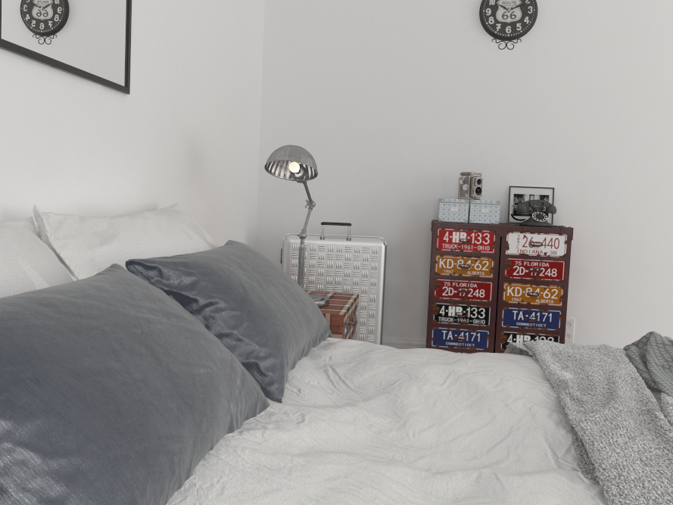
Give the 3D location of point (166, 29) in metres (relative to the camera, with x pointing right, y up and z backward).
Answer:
(-0.66, 0.86, -2.58)

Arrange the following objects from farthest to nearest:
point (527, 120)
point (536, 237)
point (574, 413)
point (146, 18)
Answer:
point (527, 120)
point (536, 237)
point (146, 18)
point (574, 413)

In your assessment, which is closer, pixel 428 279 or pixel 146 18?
pixel 146 18

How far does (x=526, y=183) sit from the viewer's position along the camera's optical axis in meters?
3.93

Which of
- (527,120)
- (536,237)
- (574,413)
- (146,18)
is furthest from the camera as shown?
(527,120)

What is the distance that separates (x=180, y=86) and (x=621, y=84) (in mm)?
2519

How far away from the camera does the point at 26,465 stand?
764mm

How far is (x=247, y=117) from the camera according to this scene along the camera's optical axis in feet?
12.5

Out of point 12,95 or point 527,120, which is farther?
point 527,120

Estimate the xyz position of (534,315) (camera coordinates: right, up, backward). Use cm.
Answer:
(108, -34, -370)

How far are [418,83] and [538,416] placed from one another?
2.73 meters

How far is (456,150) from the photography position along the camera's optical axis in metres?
3.97

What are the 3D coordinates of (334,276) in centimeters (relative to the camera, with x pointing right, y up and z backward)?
(-1, -14, -382)

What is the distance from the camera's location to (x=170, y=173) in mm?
2703

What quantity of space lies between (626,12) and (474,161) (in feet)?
3.85

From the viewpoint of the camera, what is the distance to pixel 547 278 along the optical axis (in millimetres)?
3680

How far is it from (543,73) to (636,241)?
3.64 ft

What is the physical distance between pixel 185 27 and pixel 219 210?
945 millimetres

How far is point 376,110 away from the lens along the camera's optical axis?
4.01 metres

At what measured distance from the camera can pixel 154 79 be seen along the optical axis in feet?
8.19

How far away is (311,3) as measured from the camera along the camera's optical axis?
158 inches

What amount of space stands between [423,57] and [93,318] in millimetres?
3277

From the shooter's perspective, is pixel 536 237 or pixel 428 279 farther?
pixel 428 279
